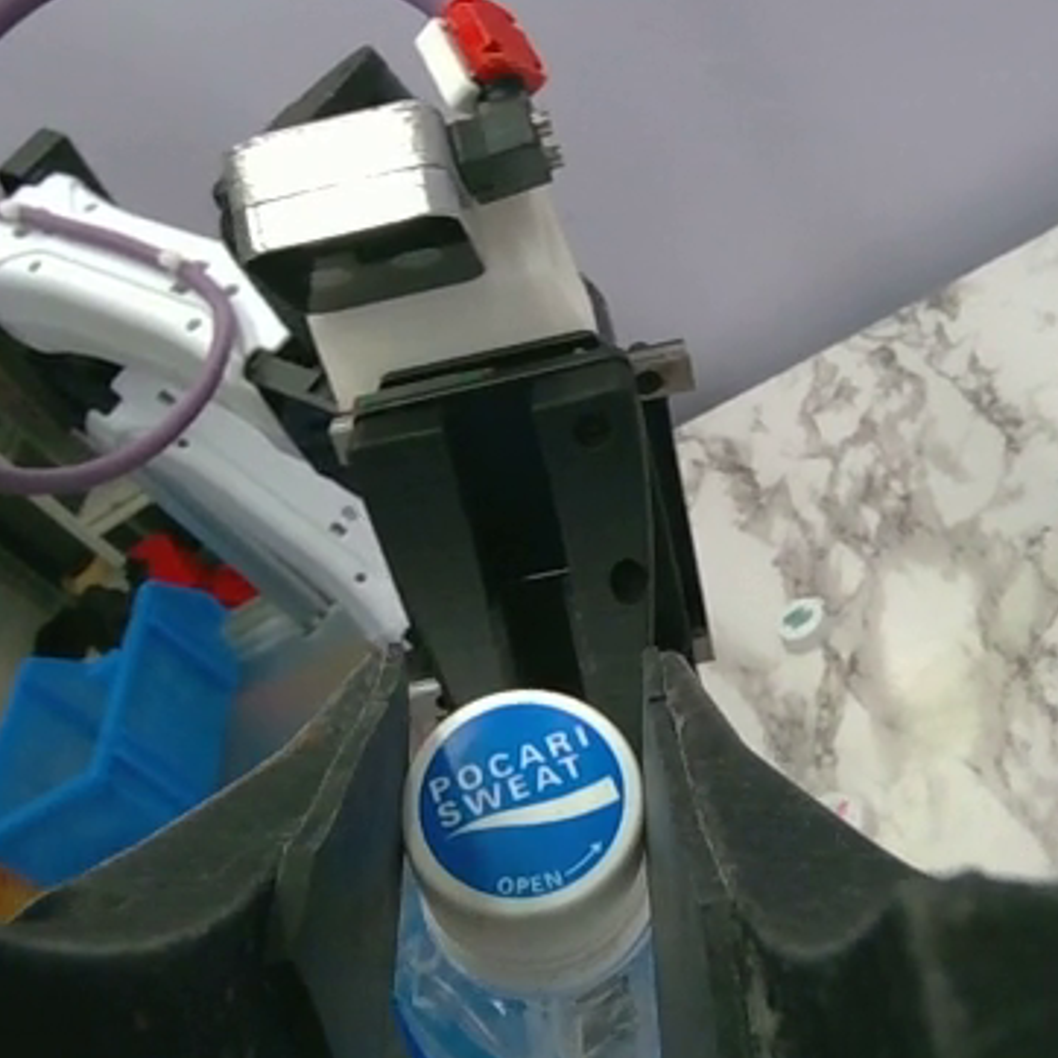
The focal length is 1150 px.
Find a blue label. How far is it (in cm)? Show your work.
Location: (521, 793)
Endpoints: (521, 705), (521, 898)
Span in the image = 898 − 705 = 193 px
Actual span ≈ 2.2 cm
Depth = focal length × actual span / span in the image = 1150 × 2.2 / 193 = 13.1 cm
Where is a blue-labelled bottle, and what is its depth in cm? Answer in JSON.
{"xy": [527, 942], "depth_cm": 12.7}
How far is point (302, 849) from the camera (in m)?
0.085
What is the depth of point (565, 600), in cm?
26.4
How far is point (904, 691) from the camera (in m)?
0.586
